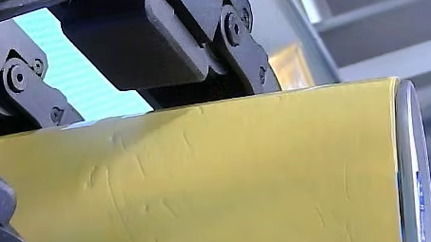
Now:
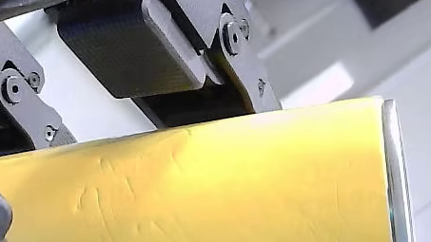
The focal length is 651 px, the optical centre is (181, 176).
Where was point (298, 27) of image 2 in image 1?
out of view
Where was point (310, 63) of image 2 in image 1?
out of view
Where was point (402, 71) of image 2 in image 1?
out of view
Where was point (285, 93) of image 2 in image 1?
out of view
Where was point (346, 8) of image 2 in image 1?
out of view
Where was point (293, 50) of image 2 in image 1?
out of view
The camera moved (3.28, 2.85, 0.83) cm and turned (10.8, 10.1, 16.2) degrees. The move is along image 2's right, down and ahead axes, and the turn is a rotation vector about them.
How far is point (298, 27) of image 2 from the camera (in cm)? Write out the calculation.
In image 1: out of view, so can't triangulate
Depth ≈ 227.5 cm
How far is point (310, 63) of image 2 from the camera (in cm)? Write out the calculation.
In image 1: out of view, so can't triangulate
Depth ≈ 230.2 cm
